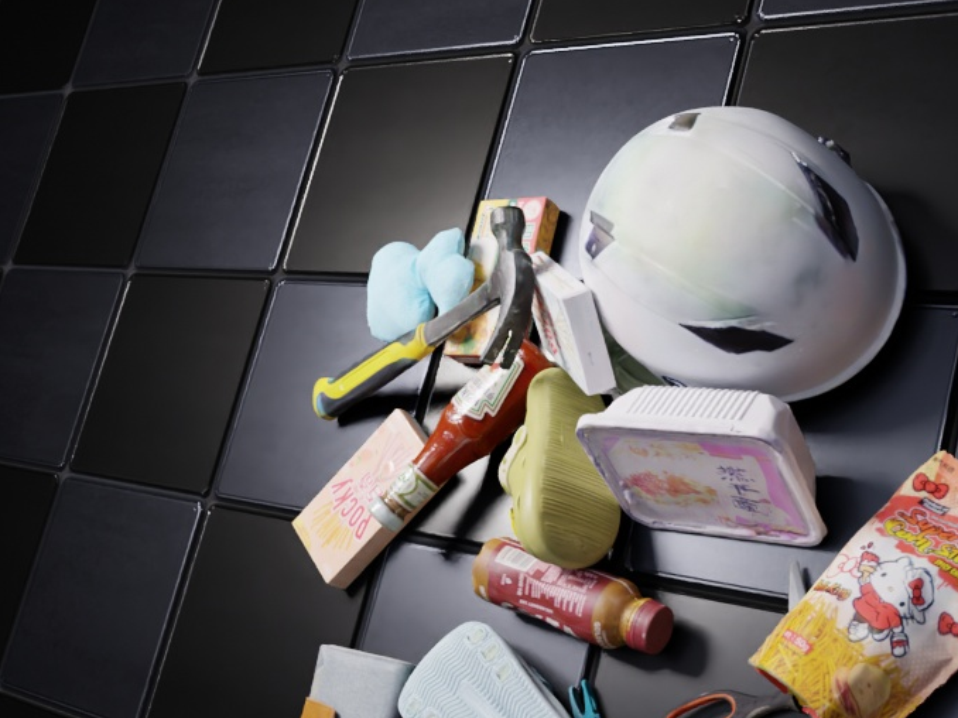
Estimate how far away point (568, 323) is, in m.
1.05
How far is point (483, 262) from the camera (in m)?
1.18
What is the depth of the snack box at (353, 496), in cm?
120.8
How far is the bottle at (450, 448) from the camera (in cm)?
113.3
